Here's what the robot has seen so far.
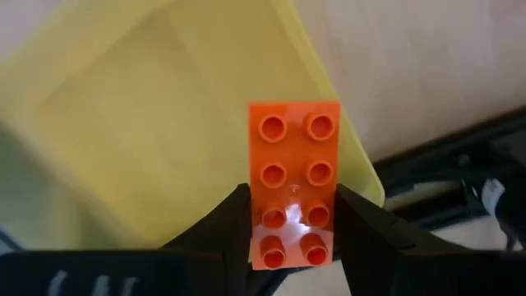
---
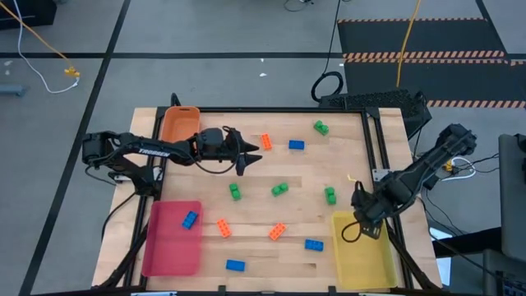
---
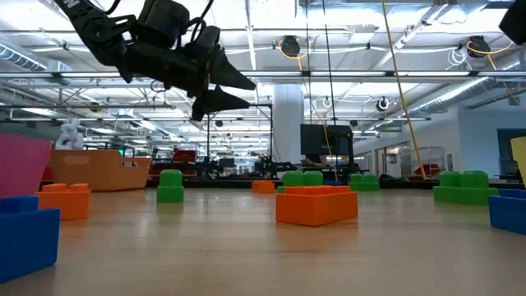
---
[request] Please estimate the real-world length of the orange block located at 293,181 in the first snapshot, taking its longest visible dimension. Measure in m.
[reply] approx. 0.062 m
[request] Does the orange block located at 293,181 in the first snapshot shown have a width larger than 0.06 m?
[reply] no
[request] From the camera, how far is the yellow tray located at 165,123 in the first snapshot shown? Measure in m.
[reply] approx. 0.219 m
